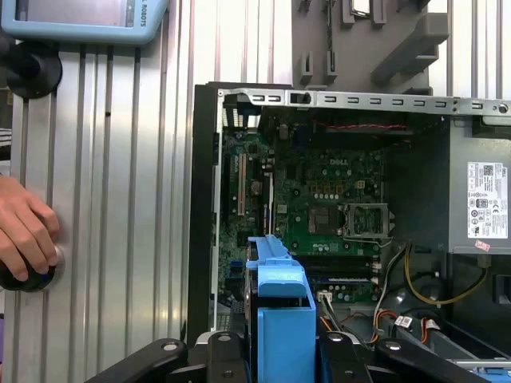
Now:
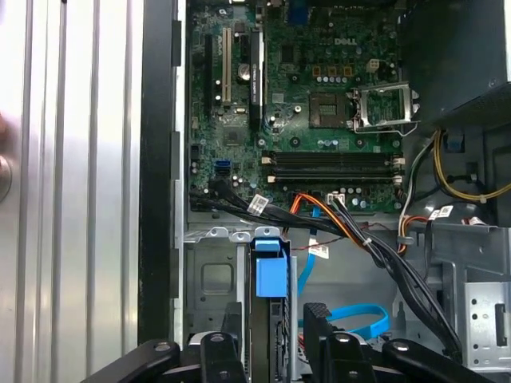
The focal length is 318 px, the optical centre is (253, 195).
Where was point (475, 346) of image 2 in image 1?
out of view
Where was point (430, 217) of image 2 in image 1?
[396, 321]
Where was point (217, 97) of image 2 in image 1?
[233, 210]
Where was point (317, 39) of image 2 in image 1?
[315, 159]
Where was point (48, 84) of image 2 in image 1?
[94, 187]
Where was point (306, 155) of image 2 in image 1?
[304, 257]
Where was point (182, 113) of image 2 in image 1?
[216, 278]
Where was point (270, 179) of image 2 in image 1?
hidden
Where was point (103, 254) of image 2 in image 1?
[137, 328]
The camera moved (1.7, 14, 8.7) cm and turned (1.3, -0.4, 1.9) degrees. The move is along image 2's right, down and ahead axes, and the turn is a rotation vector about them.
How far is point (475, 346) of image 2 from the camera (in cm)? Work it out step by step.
In image 1: out of view, so can't triangulate
Depth ≈ 21.3 cm
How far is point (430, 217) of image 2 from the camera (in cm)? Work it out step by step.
In image 1: (396, 321)
Lens distortion: small
Without the rotation = (396, 321) rotated by (-1.3, 0.4, -1.9) degrees = (404, 325)
Parallax in y = 325 − 217 = 108 px
Pixels from centre = 325 − 195 = 130 px
Depth = (focal length × move down − pixels from centre × move ahead) ÷ parallax = (318 × 14 − 130 × 8.7) ÷ 108 = (4452 − 1131) ÷ 108 = 3321 ÷ 108 = 30.8 cm
